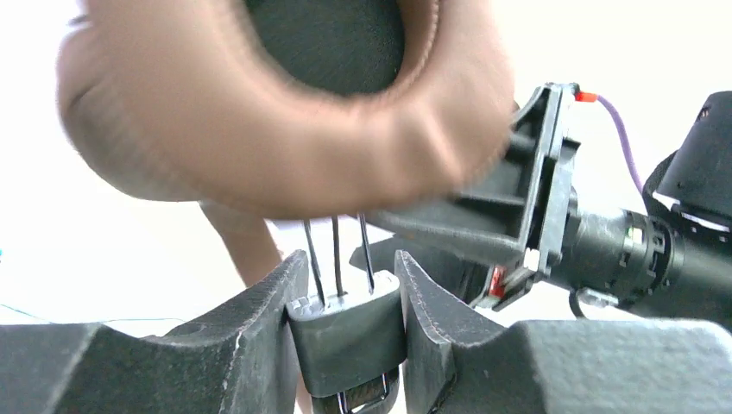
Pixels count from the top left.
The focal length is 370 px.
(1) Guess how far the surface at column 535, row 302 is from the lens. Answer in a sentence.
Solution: The estimated depth of the surface at column 535, row 302 from the camera is 53.7 cm.
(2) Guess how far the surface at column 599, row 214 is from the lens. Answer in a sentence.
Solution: The estimated depth of the surface at column 599, row 214 from the camera is 19.4 cm.
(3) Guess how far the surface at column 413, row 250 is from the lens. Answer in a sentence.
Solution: The estimated depth of the surface at column 413, row 250 from the camera is 24.6 cm.
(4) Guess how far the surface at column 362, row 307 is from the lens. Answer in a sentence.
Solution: The estimated depth of the surface at column 362, row 307 from the camera is 9.9 cm.
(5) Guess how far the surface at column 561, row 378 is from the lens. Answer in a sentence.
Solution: The estimated depth of the surface at column 561, row 378 from the camera is 3.1 cm.
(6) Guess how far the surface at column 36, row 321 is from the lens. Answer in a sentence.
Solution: The estimated depth of the surface at column 36, row 321 from the camera is 36.1 cm.
